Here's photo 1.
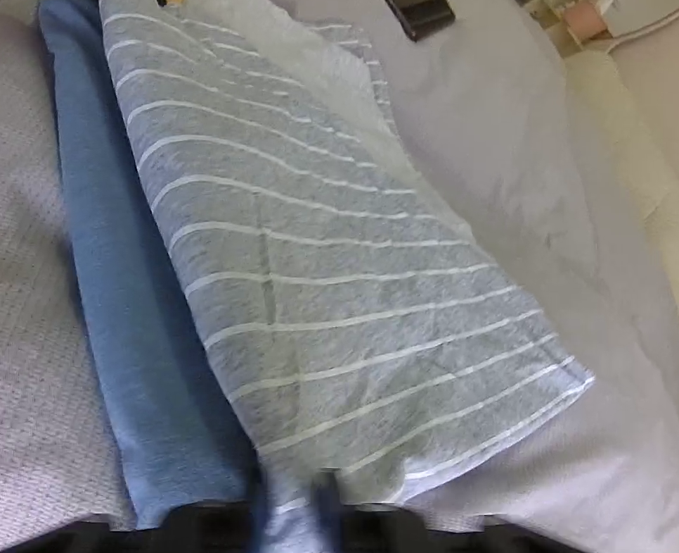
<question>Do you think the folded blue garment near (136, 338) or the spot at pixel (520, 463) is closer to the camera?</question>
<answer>the folded blue garment near (136, 338)</answer>
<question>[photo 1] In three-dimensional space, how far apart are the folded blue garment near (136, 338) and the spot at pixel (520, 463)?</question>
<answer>0.215 m</answer>
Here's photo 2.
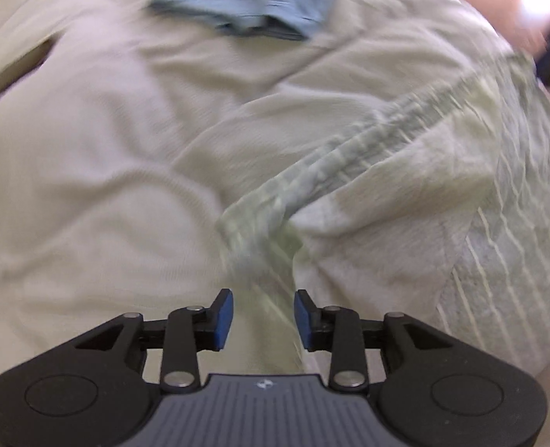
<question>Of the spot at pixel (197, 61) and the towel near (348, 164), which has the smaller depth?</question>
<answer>the towel near (348, 164)</answer>
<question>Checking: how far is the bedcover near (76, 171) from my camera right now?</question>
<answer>0.220 m</answer>
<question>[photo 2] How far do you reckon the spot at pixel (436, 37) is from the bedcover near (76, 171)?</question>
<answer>0.365 m</answer>
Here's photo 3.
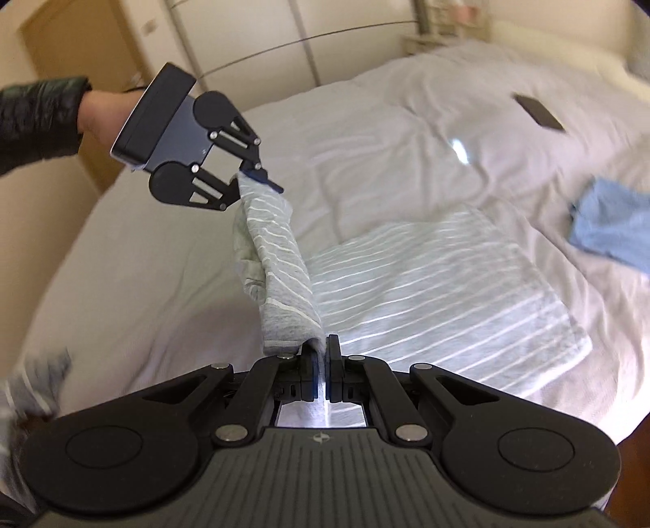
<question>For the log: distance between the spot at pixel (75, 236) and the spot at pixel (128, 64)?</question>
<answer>1.227 m</answer>
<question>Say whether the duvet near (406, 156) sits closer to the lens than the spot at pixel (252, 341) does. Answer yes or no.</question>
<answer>no</answer>
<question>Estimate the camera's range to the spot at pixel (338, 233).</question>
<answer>0.491 m</answer>
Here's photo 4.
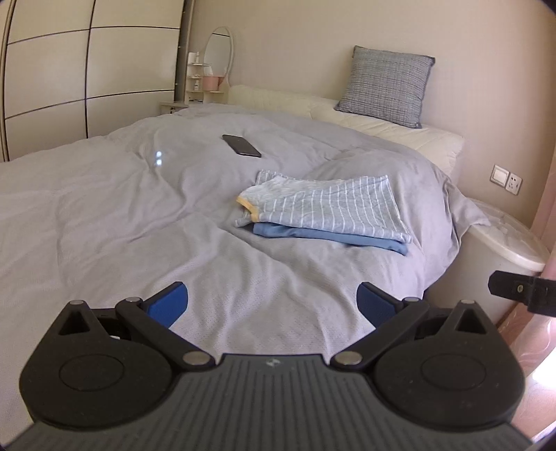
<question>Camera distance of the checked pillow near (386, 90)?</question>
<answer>0.968 m</answer>
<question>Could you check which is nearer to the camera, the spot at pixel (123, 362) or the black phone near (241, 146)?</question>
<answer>the spot at pixel (123, 362)</answer>
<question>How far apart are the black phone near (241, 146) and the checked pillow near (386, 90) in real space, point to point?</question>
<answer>0.728 m</answer>
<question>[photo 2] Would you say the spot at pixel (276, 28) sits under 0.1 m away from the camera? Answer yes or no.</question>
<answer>no</answer>
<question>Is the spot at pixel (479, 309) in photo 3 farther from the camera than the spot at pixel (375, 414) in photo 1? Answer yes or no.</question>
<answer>yes</answer>
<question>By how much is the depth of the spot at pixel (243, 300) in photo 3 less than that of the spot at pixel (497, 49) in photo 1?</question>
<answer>0.162 m</answer>
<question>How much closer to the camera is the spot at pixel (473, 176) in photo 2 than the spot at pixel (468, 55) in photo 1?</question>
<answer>0.361 m</answer>
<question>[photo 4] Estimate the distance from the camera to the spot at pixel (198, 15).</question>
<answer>1.763 m</answer>
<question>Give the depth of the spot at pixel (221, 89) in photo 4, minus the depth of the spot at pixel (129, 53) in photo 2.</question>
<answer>1.592 m</answer>
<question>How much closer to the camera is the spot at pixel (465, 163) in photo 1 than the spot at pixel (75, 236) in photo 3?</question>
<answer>1.085 m</answer>
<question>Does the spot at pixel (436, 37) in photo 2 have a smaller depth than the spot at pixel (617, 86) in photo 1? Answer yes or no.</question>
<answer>yes</answer>
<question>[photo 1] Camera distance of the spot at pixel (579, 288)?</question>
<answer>0.424 m</answer>
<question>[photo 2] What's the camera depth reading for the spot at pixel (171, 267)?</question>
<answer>0.218 m</answer>
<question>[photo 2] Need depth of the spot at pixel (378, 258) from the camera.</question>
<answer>0.173 m</answer>
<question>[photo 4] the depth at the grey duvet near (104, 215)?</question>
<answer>0.476 m</answer>
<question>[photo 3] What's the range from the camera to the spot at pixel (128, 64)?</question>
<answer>1.321 m</answer>
